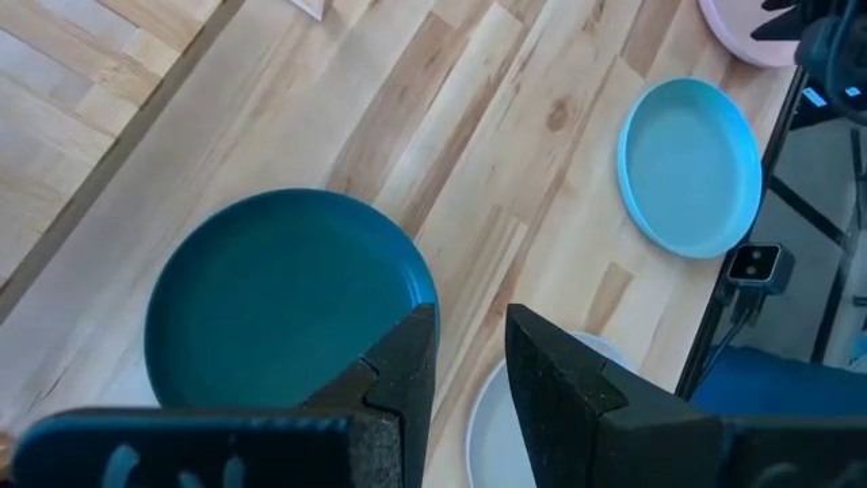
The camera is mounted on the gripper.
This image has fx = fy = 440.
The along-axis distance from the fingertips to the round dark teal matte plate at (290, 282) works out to 20.2 centimetres.
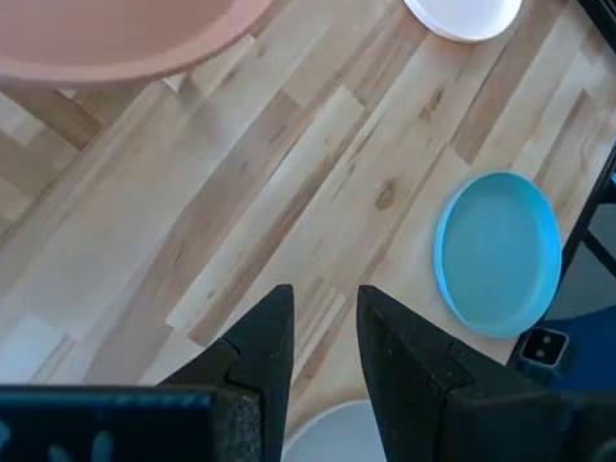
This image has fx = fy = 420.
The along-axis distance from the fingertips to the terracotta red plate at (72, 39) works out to 5.4 centimetres.
